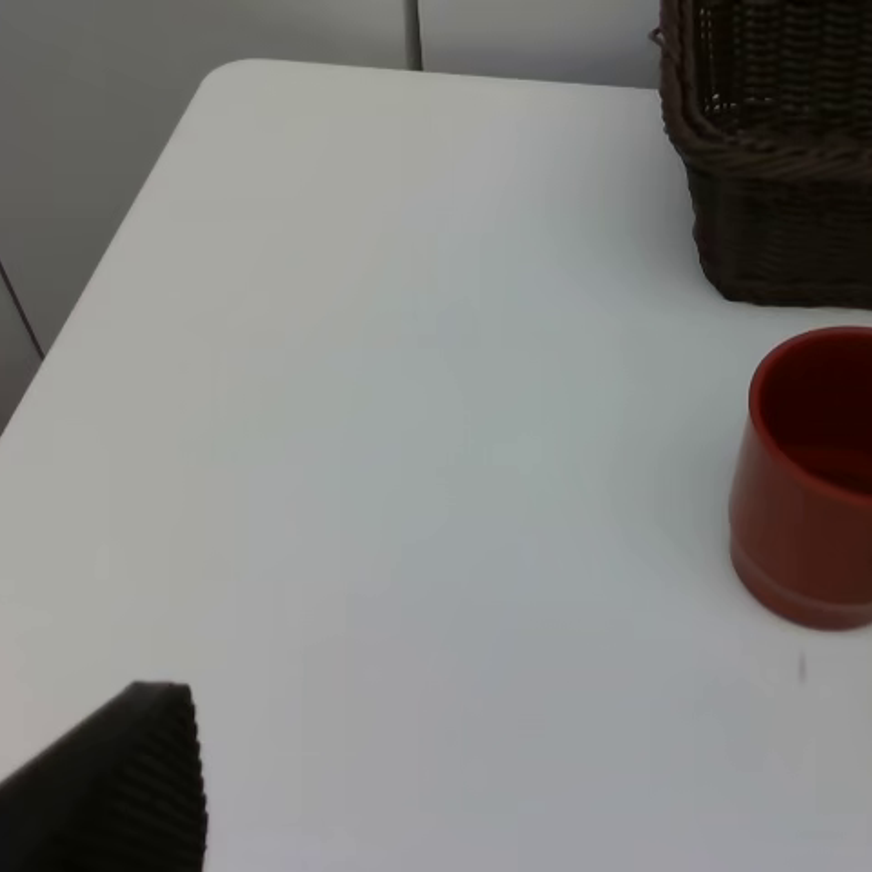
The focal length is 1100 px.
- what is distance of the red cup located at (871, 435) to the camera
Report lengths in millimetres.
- roughly 423 millimetres
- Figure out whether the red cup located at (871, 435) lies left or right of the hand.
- right
